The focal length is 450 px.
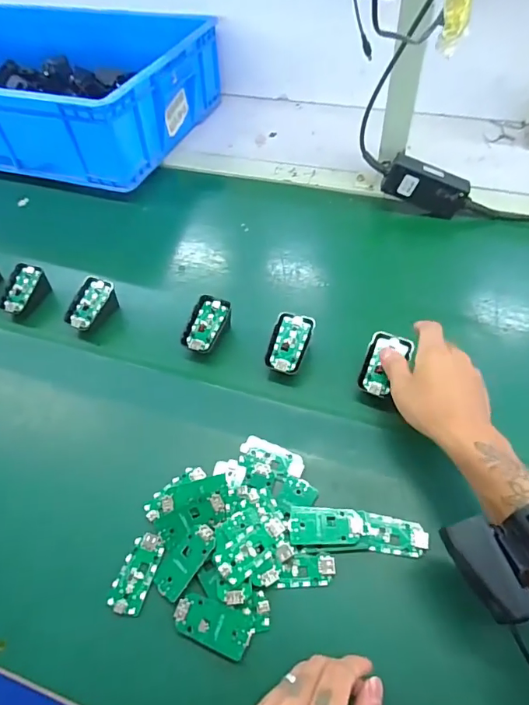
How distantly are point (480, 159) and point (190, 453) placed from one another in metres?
0.671

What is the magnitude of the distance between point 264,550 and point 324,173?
61.1cm

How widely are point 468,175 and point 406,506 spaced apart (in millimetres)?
575

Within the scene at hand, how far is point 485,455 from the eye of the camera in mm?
351

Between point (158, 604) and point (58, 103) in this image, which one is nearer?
point (158, 604)

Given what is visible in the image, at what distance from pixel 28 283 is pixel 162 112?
37.7 cm

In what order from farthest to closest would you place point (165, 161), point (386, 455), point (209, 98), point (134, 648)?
1. point (209, 98)
2. point (165, 161)
3. point (386, 455)
4. point (134, 648)

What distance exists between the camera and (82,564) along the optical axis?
417 mm

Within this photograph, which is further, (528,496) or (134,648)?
(134,648)

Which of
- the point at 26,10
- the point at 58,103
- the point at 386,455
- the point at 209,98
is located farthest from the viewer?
the point at 26,10

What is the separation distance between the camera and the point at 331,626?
375 mm

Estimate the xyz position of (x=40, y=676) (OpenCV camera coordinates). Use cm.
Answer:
(-18.1, 26.2, 36.7)

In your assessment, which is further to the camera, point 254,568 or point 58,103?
point 58,103

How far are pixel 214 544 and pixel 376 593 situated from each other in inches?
5.67

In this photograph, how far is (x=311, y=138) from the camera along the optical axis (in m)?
0.849

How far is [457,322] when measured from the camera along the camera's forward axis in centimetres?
122.2

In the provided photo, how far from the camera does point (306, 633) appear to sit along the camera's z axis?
0.372 metres

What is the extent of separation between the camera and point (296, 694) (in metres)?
0.300

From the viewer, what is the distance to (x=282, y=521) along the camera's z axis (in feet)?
1.332

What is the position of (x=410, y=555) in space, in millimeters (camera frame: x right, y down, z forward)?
(126, 176, 392)

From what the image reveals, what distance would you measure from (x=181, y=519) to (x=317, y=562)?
12.7 centimetres

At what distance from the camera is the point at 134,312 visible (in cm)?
60.2

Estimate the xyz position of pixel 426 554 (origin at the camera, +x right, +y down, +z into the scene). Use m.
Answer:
(0.139, 0.174, 0.390)
